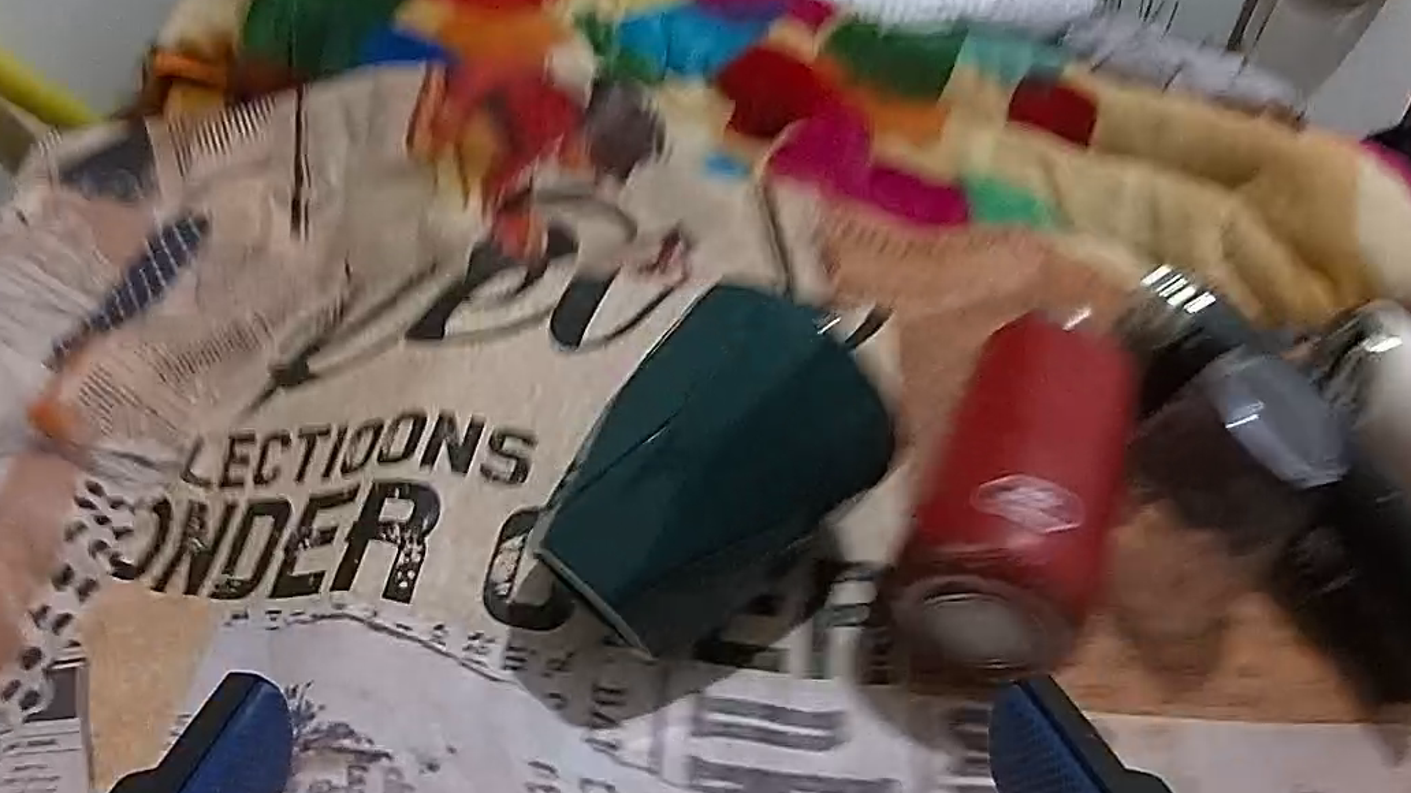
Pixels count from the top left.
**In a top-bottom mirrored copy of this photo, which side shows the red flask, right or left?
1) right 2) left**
1

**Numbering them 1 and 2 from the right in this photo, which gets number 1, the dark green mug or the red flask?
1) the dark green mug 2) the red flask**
2

